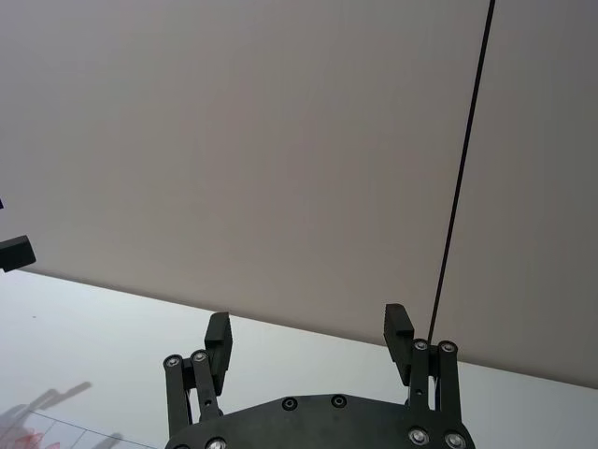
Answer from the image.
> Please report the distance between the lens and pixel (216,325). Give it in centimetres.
Somewhere near 15.5 cm.
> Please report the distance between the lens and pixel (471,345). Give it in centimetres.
Somewhere near 41.5 cm.
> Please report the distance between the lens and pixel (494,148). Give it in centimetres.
Somewhere near 33.4 cm.
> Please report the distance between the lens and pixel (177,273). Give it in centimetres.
Somewhere near 51.3 cm.
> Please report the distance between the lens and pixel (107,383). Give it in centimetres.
Somewhere near 39.4 cm.
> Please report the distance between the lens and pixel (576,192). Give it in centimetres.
Somewhere near 32.6 cm.
